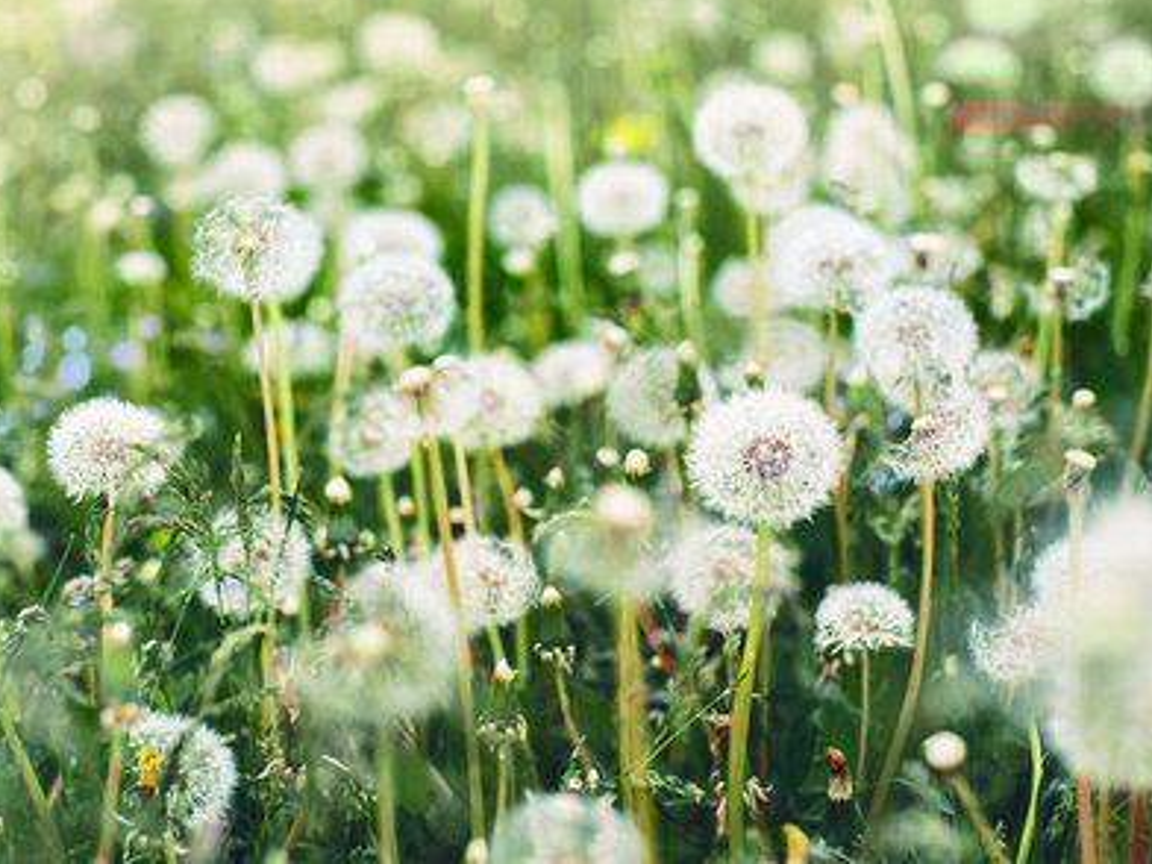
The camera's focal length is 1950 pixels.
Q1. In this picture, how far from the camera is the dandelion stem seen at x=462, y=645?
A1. 51.5 centimetres.

